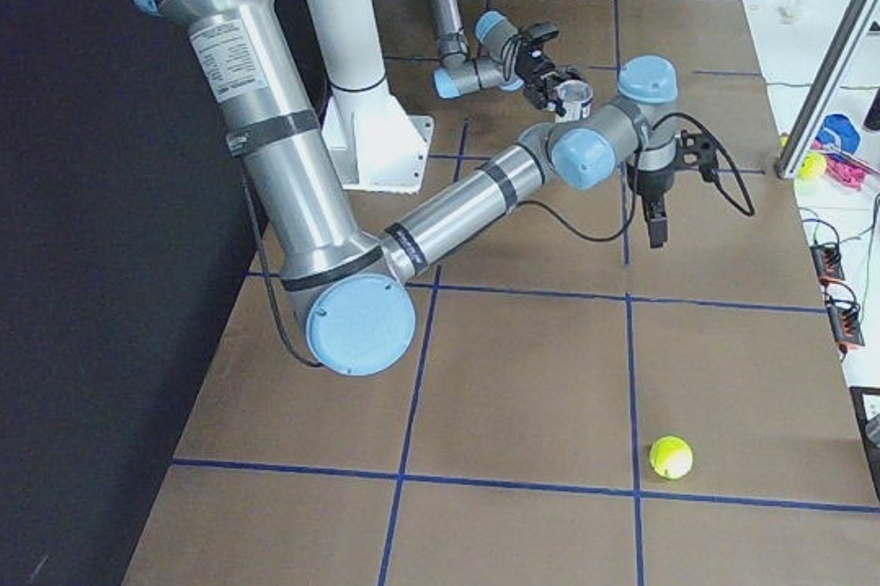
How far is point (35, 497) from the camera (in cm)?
84.9
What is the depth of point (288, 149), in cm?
60.0
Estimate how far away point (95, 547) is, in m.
1.007
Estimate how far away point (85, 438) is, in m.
0.949
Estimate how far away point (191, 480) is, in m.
1.016
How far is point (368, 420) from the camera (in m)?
1.080
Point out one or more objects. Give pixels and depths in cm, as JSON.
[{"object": "orange black circuit board", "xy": [848, 330], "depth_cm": 127.6}, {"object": "blue cloth", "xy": [835, 129], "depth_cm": 167.3}]
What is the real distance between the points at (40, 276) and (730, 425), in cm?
108.9
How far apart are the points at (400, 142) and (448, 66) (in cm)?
23.2
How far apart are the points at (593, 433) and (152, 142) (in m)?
0.915
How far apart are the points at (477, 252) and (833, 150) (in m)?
1.029
